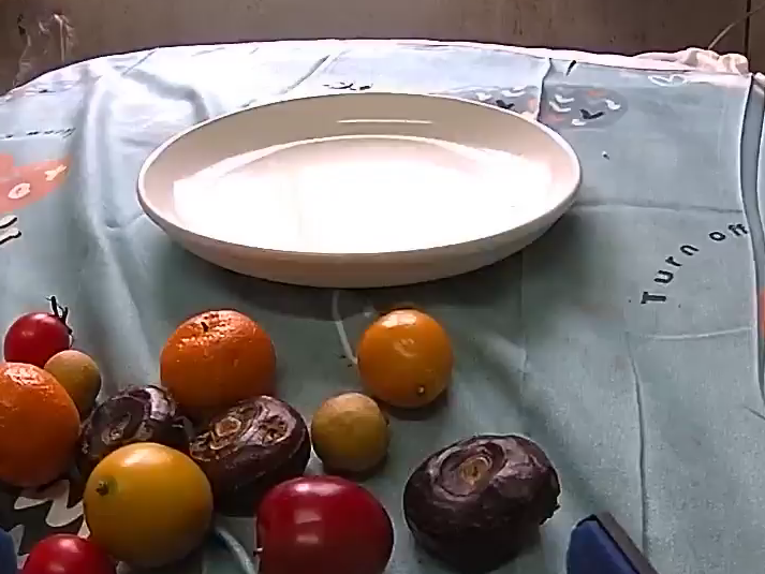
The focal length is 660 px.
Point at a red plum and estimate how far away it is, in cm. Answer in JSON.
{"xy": [324, 542], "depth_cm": 16.8}
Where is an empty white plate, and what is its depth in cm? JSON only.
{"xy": [359, 188], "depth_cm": 39.5}
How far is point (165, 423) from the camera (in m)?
0.223
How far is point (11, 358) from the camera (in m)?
0.276
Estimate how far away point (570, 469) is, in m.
0.206
